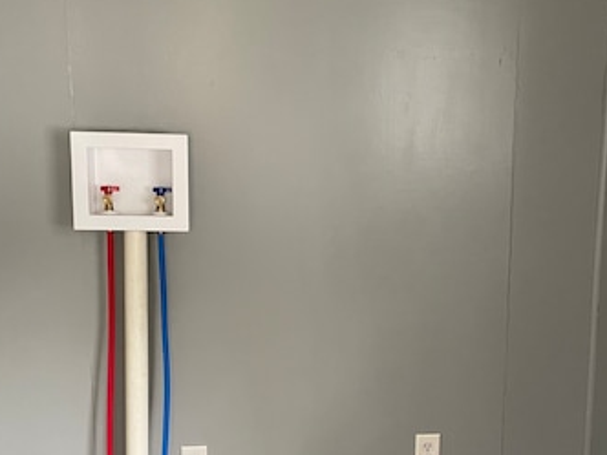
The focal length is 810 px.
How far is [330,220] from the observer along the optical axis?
2254mm

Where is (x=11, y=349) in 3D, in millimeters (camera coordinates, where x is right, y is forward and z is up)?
(-780, 2244, -333)

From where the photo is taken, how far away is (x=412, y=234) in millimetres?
2277

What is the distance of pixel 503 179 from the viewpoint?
7.48 ft

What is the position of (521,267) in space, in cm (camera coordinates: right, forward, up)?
(64, 231, -12)

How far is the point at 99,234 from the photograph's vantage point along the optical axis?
2.22 meters

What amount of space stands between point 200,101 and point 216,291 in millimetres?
513

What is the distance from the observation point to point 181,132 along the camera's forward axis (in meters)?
2.20

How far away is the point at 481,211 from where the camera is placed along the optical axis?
89.9 inches

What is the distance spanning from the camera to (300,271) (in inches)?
89.1

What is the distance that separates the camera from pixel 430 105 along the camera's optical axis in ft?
7.34

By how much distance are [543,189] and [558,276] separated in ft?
0.86

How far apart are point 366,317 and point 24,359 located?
94 cm

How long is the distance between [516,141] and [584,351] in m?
0.66

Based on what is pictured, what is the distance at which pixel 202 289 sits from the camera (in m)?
2.25

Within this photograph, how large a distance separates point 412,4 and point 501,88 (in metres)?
0.34

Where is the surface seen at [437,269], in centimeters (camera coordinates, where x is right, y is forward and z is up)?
(39, 229, -12)

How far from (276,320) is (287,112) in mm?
577
